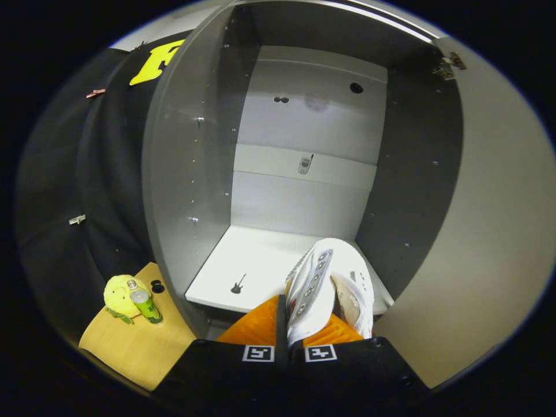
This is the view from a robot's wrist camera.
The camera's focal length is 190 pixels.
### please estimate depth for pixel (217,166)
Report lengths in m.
It's 0.332 m away.

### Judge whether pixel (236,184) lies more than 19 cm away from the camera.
Yep.

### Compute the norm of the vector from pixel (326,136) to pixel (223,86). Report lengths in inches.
10.4 in

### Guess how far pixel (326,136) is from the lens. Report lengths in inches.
Roughly 15.9 in.

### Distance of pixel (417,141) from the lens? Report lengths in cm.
24.5 cm or so.

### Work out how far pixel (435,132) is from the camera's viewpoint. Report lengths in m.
I'd say 0.191 m.

